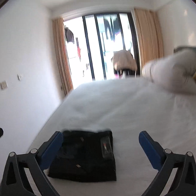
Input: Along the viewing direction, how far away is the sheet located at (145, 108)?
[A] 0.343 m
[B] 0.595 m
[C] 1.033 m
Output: [B]
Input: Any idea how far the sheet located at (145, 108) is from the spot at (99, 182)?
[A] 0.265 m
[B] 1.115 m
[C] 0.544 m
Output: [C]
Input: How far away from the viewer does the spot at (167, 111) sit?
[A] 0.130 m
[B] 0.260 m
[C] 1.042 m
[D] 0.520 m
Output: [D]
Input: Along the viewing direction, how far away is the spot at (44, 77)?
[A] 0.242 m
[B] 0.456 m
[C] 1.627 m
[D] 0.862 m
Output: [C]
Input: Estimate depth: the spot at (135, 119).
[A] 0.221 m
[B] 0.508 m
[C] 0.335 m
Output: [B]
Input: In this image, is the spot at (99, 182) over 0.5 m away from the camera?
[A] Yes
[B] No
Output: [B]
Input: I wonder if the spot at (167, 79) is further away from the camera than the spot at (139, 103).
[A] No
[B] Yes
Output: [B]
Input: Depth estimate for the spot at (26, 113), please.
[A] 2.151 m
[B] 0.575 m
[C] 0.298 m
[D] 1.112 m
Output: [D]
